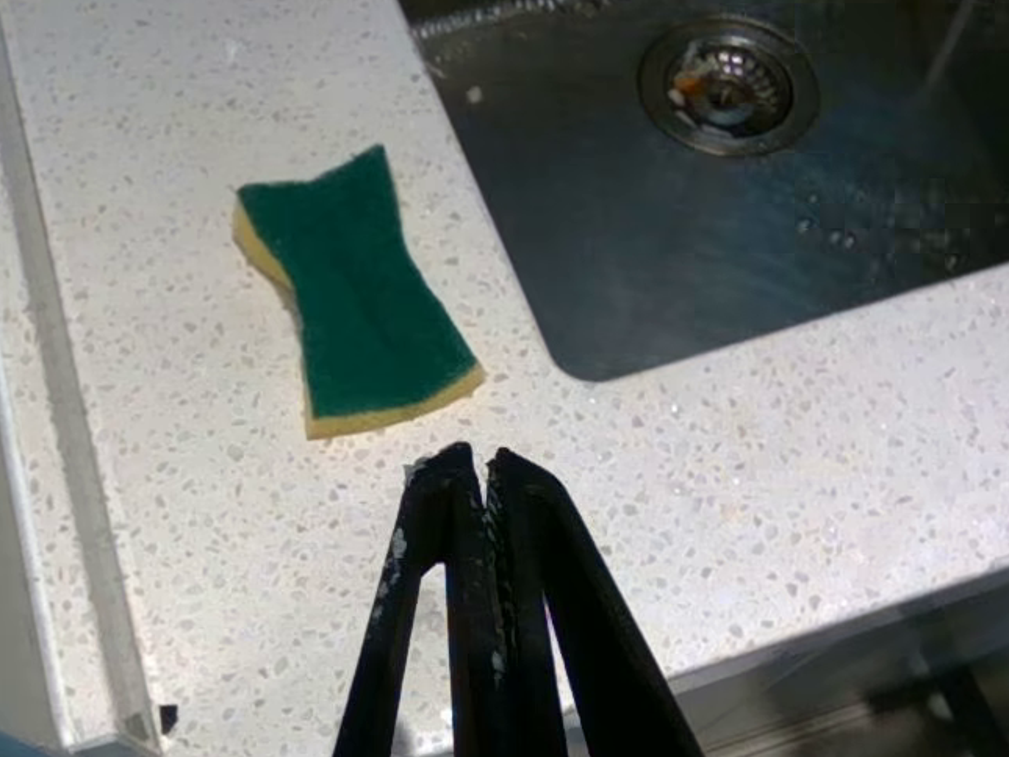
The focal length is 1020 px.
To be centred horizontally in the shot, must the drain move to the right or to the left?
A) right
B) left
B)
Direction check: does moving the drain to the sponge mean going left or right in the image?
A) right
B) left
B)
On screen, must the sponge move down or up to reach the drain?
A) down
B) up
B)
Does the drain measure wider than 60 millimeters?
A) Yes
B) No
A)
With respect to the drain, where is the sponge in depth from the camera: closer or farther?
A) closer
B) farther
A)
